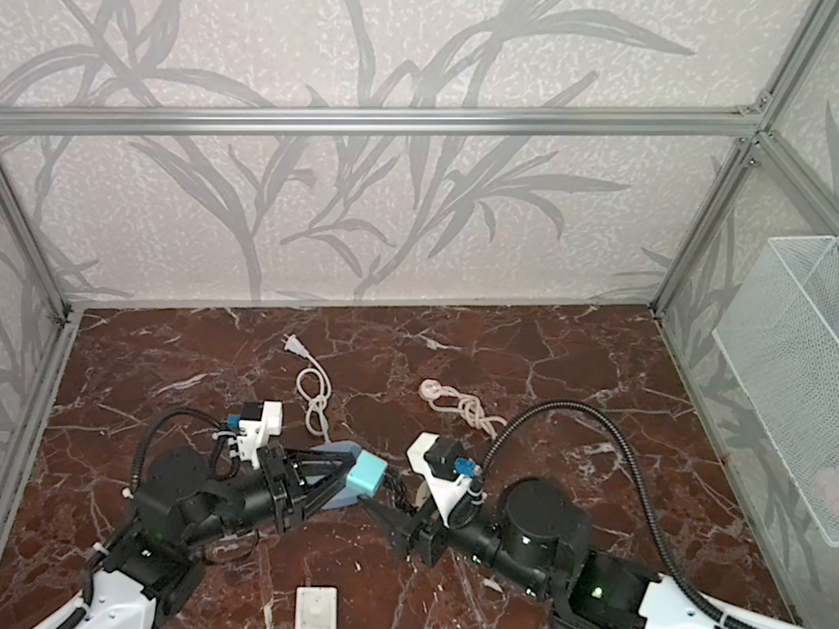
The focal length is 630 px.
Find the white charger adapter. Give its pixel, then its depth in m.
(316, 617), 0.835 m
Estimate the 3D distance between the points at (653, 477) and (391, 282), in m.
0.575
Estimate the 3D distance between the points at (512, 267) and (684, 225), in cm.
30.7
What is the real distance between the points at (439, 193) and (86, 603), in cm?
84.8
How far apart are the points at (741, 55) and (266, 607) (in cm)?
103.6
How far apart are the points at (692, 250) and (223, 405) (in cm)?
89.1
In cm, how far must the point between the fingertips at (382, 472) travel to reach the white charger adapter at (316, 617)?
25.7
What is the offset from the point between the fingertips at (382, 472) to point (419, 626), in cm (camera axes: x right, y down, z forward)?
6.0, 23.3, 14.0
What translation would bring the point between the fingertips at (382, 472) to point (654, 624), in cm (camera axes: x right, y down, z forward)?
21.3, 9.4, -18.7
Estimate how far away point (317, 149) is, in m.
1.033
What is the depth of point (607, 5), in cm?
86.9
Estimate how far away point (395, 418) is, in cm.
107.8
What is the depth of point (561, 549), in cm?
54.7
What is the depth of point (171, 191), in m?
1.086
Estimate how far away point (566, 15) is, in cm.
87.5
